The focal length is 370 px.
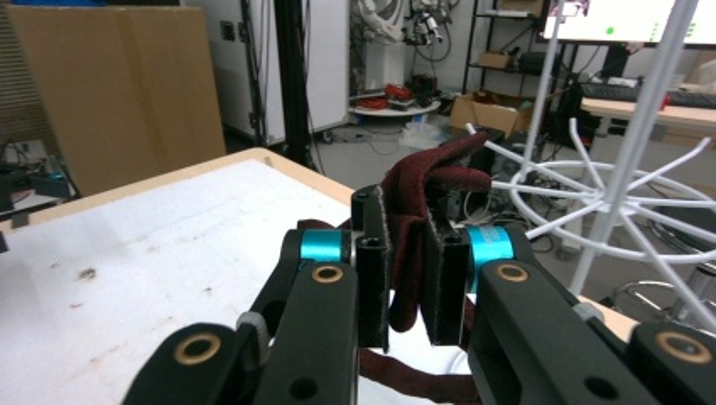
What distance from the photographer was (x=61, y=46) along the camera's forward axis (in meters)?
1.523

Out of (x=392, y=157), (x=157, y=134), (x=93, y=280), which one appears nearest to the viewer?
(x=93, y=280)

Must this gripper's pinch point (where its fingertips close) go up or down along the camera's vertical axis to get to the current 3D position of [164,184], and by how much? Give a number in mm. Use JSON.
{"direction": "up", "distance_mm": 38}

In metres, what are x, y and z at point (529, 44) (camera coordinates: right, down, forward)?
(1.362, -1.249, 2.898)

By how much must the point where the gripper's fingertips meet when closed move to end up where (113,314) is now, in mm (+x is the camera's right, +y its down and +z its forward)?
(-268, 114, 275)

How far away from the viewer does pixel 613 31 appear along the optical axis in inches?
52.65

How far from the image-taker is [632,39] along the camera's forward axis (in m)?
1.319

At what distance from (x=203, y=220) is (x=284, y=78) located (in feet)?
3.581

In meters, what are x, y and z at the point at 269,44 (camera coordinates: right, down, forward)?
(-0.363, -0.644, 1.499)

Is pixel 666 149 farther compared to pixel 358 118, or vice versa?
pixel 358 118

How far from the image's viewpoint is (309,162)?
1658 millimetres

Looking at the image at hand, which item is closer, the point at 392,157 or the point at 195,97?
the point at 195,97

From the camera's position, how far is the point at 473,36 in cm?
312.5

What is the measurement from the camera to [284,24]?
1.360 meters

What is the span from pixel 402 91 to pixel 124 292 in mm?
2904

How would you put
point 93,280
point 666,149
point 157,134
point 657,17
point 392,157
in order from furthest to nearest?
point 392,157
point 157,134
point 666,149
point 657,17
point 93,280

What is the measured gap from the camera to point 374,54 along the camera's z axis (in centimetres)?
314.0

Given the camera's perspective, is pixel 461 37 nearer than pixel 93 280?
No

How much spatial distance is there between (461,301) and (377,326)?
20 mm

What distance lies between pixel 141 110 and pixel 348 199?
63.73 inches

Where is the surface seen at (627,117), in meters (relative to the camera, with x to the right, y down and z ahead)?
(0.834, -0.262, 1.127)

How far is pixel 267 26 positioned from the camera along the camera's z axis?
150.8 cm

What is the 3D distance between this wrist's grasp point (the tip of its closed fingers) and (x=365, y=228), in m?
0.025

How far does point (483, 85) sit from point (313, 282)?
341.5cm

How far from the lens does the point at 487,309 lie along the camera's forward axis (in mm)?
68

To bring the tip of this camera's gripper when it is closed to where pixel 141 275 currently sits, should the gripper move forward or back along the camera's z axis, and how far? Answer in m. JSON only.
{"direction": "forward", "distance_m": 0.328}
